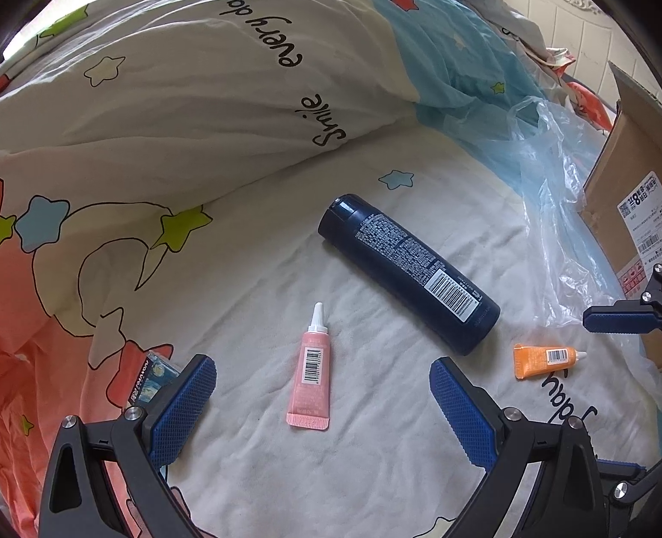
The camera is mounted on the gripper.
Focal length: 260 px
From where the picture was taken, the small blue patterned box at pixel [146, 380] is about 0.128 m away.
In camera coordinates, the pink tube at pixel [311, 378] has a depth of 0.140 m.
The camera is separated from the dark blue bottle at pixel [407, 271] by 0.154 m.
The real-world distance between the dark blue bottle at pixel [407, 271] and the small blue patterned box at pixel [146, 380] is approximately 0.180 m.
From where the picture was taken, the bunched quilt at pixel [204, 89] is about 0.147 m away.
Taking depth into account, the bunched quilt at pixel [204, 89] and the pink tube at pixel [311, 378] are 0.214 m apart.
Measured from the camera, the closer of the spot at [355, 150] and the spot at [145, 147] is the spot at [145, 147].
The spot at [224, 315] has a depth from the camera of 0.174 m.
